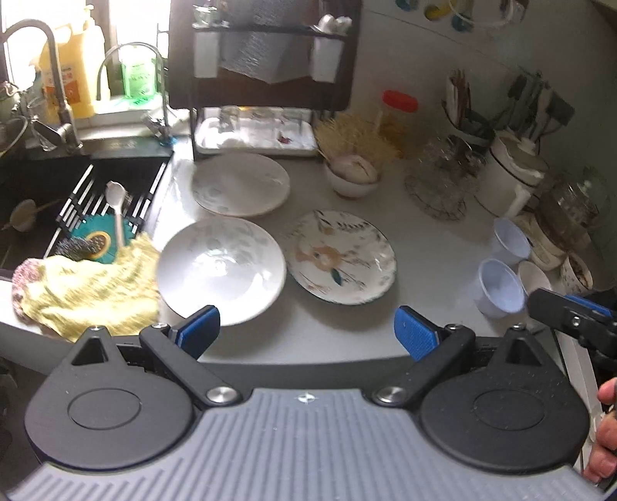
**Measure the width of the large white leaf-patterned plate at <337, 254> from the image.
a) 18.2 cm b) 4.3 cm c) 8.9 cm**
a)

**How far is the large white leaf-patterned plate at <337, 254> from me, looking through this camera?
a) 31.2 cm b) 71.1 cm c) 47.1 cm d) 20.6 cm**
c)

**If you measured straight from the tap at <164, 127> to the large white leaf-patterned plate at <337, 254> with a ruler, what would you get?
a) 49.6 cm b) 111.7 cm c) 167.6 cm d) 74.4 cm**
a)

